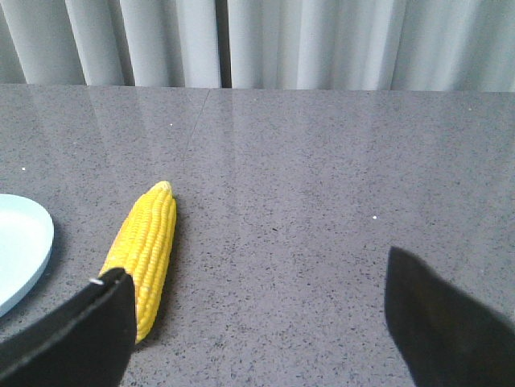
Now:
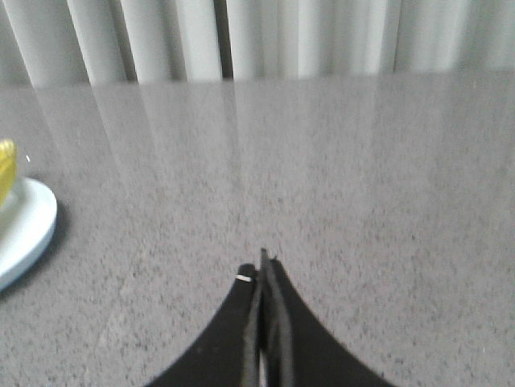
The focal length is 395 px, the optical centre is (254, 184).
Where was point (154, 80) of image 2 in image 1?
[152, 85]
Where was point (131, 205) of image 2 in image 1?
hidden
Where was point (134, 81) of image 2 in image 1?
[132, 86]
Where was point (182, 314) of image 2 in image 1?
[176, 353]
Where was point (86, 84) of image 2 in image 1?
[82, 85]
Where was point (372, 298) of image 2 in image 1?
[360, 343]
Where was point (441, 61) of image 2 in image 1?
[438, 81]
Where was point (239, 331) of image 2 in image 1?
on the gripper
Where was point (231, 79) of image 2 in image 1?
[229, 89]
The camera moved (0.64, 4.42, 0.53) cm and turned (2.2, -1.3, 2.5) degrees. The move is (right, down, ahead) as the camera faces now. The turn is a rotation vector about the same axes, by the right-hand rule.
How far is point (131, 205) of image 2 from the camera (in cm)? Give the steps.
In image 1: hidden, so can't triangulate
Depth by eye ≈ 39.8 cm
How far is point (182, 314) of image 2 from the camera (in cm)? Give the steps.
In image 1: (176, 353)
Lens distortion: small
Without the rotation = (176, 353) rotated by (-2.2, 1.3, -2.5) degrees = (192, 374)
Parallax in y = 374 - 314 = 60 px
Pixels from centre = 374 - 184 = 190 px
Depth = (focal length × move down - pixels from centre × move ahead) / parallax = (395 × 4.42 - 190 × 0.53) / 60 = (1745.9 - 100.7) / 60 = 1645.2 / 60 = 27.4 cm
